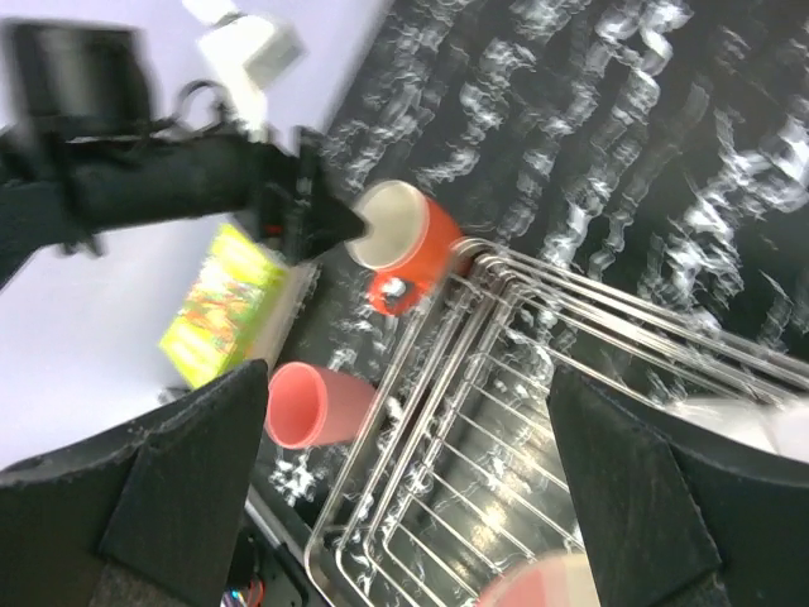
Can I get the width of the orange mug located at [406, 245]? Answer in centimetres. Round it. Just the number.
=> 11
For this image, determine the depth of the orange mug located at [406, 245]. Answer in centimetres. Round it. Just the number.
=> 45
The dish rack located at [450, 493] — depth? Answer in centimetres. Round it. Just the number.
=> 47
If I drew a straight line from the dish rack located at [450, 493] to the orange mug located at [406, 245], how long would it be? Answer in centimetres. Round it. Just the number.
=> 24
